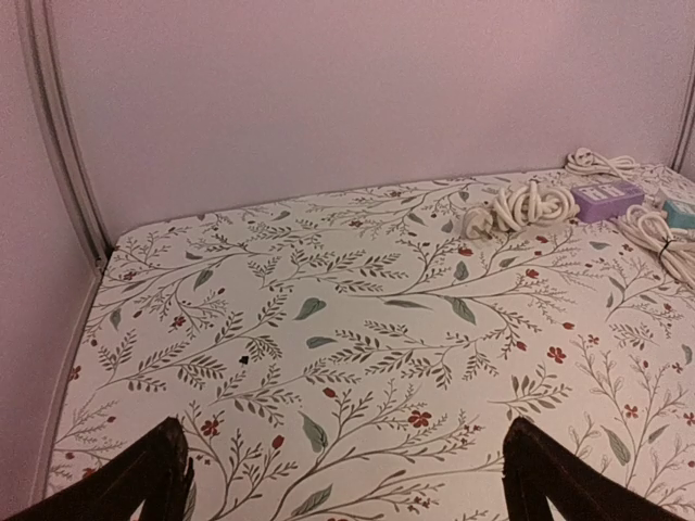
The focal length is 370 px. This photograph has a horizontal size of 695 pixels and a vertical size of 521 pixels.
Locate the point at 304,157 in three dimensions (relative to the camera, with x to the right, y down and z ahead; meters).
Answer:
(-0.050, -0.124, 0.457)

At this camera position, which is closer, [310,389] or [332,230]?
[310,389]

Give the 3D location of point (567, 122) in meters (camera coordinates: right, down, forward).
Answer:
(0.380, -0.228, 0.526)

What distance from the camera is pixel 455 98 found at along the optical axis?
46.1 centimetres

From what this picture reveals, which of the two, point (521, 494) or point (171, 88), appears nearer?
point (521, 494)

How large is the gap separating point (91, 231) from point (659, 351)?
0.64 metres

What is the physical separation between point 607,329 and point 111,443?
1.345ft

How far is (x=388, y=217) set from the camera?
434 mm

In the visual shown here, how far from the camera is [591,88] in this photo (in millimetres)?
499

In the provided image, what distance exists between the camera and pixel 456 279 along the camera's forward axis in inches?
13.31

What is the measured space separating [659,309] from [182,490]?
0.42 metres

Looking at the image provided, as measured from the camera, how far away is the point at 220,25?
34.0 centimetres

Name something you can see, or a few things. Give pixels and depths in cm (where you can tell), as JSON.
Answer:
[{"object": "coiled white cable", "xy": [532, 205]}, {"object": "white plug", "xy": [477, 224], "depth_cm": 38.1}]

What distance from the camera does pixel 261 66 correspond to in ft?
1.25

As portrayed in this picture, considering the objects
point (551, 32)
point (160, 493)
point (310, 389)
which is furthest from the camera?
point (551, 32)

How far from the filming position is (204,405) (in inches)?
9.17

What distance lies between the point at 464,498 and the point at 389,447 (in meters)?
0.06

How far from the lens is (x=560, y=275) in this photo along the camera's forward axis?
0.34 metres
